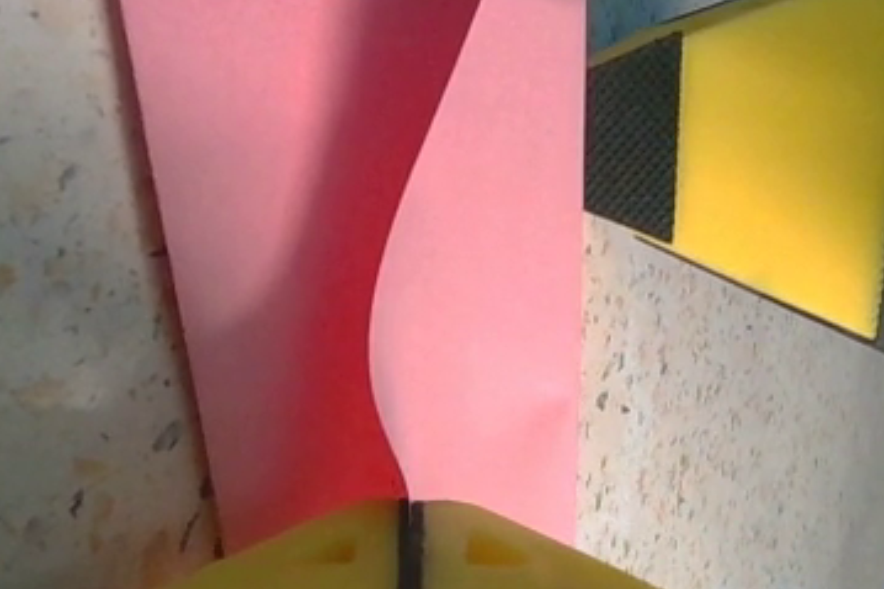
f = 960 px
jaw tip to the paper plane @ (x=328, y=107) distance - 1.7 inches
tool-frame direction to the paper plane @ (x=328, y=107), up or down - up
